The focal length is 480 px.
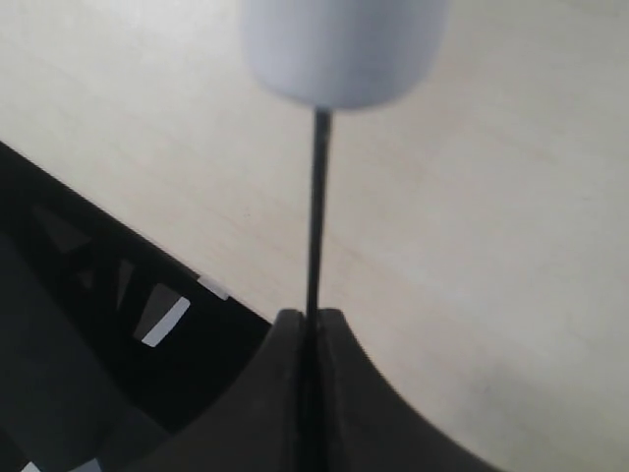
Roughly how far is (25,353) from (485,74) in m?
0.29

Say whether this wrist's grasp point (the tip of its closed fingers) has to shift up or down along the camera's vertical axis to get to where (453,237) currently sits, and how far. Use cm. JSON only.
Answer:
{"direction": "up", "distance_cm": 2.5}

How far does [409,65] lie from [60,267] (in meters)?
0.23

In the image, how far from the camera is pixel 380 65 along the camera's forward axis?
5.97 inches

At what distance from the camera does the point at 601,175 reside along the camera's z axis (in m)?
0.14

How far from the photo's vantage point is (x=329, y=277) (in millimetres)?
170

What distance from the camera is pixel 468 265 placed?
5.99 inches

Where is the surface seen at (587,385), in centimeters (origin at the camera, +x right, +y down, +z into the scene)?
(8.1, 5.0, 14.5)

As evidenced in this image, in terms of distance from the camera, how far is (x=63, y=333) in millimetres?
285

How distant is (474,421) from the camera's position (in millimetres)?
159

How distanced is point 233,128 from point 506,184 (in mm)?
94

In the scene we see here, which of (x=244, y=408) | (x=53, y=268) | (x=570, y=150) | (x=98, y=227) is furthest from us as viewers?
(x=98, y=227)

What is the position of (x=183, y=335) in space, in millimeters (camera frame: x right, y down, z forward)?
(-93, 86, 347)

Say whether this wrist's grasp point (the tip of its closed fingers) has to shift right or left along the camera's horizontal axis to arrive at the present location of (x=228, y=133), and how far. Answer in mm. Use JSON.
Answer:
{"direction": "left", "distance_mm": 30}

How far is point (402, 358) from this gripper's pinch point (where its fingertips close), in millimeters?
56

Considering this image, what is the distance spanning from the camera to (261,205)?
0.17 meters

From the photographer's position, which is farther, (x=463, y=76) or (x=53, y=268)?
(x=53, y=268)

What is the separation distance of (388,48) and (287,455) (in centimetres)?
12.4

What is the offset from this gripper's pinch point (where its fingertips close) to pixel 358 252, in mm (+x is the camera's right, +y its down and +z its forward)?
(16, -19, 45)

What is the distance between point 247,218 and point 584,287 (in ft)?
0.36

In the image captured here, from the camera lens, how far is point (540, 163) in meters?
0.14

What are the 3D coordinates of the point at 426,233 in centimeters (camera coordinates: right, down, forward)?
(3.6, 0.6, 15.5)

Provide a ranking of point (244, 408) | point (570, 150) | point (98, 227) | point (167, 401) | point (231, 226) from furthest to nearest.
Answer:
1. point (167, 401)
2. point (98, 227)
3. point (231, 226)
4. point (570, 150)
5. point (244, 408)

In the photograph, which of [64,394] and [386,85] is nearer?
[386,85]

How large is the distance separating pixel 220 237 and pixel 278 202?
0.03m

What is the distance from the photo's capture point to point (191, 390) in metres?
0.33

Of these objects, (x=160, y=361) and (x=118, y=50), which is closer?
(x=118, y=50)
